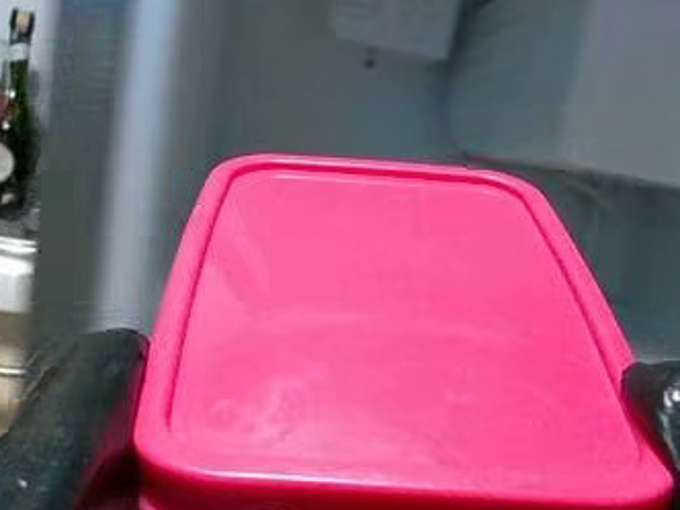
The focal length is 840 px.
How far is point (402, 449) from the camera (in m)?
0.081
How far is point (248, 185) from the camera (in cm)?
13.2
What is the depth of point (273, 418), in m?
0.084
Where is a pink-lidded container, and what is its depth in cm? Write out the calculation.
Location: (402, 488)
Opposite edges: (142, 470), (668, 495)
Span in pixels = √((668 - 142)² + (495 - 470)²) = 527 px
Real span ≈ 5.0 cm
Distance = focal length · real span / span in pixels = 840 · 5.0 / 527 = 8.0 cm
